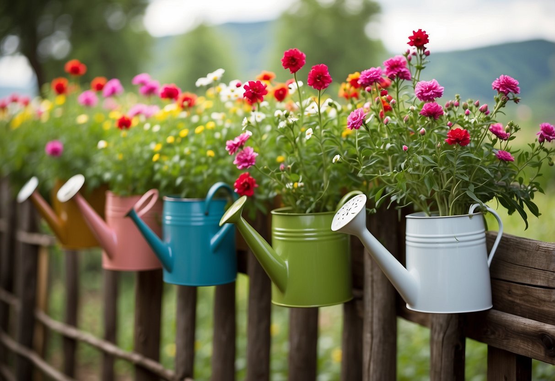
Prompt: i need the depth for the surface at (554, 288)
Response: 60.5 inches

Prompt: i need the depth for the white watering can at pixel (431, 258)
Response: 61.3 inches

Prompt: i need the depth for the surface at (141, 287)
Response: 98.6 inches

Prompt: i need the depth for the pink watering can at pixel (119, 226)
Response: 86.6 inches

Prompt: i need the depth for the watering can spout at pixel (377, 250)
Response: 62.1 inches

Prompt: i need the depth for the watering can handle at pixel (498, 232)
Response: 63.8 inches

